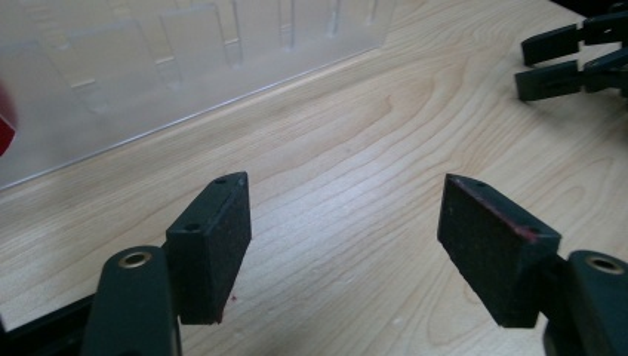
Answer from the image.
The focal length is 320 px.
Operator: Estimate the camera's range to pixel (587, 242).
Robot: approx. 182 millimetres
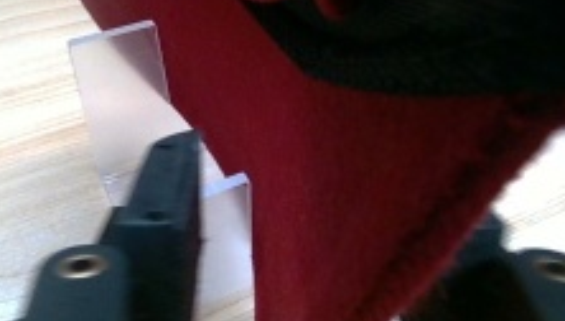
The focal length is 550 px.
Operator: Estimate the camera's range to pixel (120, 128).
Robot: approx. 187 millimetres
